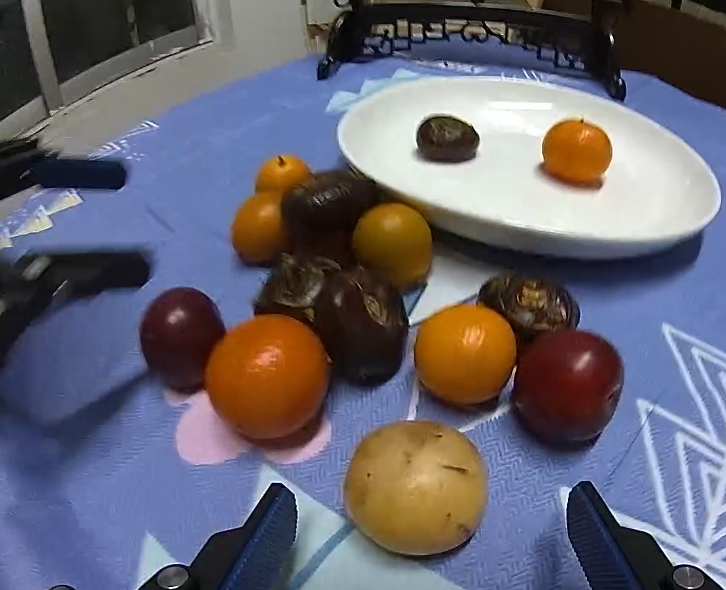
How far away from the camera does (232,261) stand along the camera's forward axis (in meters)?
0.239

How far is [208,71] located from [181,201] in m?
1.221

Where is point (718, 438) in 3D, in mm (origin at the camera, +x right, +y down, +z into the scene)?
(141, 52, 126)

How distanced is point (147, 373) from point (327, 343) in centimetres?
9.4

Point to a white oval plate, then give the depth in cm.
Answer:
[645,209], 23.5 cm

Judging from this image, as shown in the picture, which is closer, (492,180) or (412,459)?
(412,459)

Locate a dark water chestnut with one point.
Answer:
[448,137]

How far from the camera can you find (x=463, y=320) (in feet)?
0.481

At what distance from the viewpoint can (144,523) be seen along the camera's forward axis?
130mm

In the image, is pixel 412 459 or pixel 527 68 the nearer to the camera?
pixel 412 459

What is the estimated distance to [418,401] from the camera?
15.9 cm

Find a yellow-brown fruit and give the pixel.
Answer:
[417, 486]

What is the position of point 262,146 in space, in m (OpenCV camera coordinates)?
(-0.089, -0.130, 0.361)

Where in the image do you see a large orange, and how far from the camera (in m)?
(267, 375), 0.135 m

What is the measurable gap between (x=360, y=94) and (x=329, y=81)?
0.305ft

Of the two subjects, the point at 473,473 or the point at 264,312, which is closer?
the point at 473,473

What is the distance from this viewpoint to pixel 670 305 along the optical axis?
0.183 m

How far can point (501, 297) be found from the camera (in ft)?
0.550

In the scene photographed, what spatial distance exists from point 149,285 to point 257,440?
0.132 m

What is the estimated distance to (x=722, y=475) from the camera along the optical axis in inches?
4.50

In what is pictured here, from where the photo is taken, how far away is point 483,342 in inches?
5.55

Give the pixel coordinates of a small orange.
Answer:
(577, 153)
